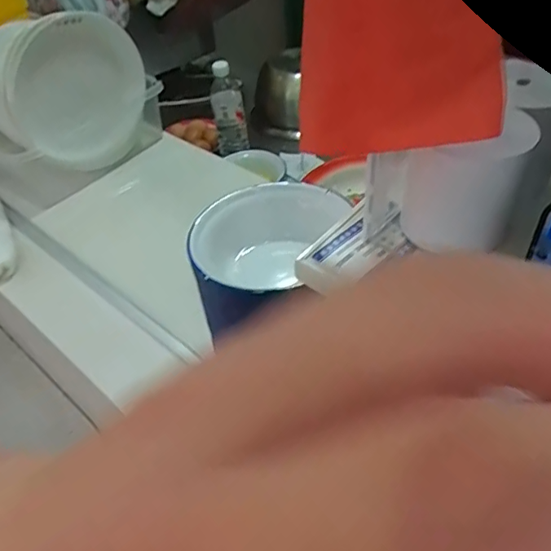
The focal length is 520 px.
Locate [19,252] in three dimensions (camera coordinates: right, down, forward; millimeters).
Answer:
(-380, -34, 772)

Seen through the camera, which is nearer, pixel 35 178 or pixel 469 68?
pixel 469 68

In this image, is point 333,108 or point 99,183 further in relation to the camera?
point 99,183

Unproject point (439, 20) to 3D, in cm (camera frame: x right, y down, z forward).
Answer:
(7.3, -11.3, 23.2)

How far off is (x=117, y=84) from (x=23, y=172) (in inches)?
8.02

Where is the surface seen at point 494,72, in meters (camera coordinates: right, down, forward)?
(0.096, -0.089, 0.229)

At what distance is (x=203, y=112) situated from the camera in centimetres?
132.8

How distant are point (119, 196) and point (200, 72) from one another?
698 millimetres

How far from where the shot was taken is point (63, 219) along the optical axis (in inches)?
35.30

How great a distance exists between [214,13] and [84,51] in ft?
2.308

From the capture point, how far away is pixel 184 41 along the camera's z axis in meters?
1.351

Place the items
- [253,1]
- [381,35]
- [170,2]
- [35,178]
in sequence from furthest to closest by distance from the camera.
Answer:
[253,1] > [170,2] > [35,178] > [381,35]

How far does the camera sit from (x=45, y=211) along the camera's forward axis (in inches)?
33.79

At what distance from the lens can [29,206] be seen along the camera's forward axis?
0.891 metres

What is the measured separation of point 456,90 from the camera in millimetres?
241

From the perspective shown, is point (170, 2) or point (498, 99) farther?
point (170, 2)

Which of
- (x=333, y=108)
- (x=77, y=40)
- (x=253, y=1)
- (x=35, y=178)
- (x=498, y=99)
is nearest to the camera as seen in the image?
(x=498, y=99)

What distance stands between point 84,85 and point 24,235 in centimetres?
23.9

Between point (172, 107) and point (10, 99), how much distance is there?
1.808 ft

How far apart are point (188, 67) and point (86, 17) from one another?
73.4 cm

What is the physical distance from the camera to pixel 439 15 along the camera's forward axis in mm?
231

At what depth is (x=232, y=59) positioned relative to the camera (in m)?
1.555

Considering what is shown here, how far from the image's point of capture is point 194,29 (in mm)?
1340
